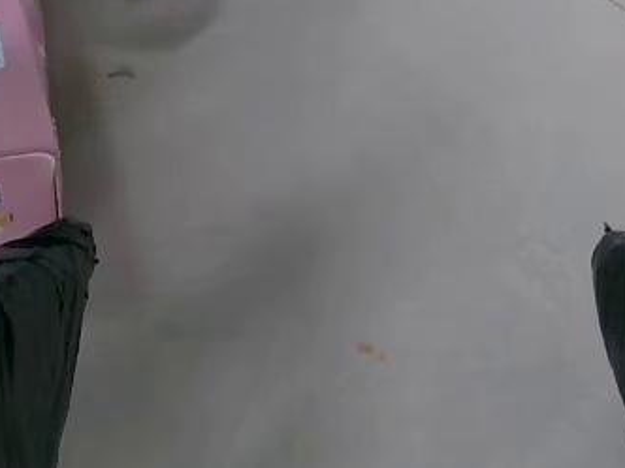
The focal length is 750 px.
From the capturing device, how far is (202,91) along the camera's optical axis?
8.67 inches

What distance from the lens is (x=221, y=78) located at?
8.86 inches

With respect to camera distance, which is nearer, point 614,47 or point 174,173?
point 174,173

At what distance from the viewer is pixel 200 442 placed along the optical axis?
0.528 feet

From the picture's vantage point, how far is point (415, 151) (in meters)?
0.228

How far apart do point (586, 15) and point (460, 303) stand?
15.8 centimetres

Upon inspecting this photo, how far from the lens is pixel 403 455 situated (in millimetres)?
171

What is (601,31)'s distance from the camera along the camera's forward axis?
29.1 cm

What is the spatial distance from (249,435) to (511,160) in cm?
12.3

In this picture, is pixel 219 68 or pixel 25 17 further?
pixel 219 68

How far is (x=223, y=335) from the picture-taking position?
17.7cm

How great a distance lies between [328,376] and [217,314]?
30mm

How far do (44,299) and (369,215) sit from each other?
137 millimetres

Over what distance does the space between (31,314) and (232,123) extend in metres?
0.146

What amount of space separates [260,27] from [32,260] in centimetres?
17.4

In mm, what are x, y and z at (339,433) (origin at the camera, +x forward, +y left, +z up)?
(171, -6, -45)

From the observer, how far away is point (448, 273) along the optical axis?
20.4cm

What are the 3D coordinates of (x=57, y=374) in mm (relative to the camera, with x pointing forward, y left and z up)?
(86, 30, -17)

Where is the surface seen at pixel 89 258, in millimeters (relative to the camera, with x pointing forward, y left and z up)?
(102, 31, -3)

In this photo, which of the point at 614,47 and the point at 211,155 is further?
the point at 614,47

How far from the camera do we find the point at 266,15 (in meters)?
0.246
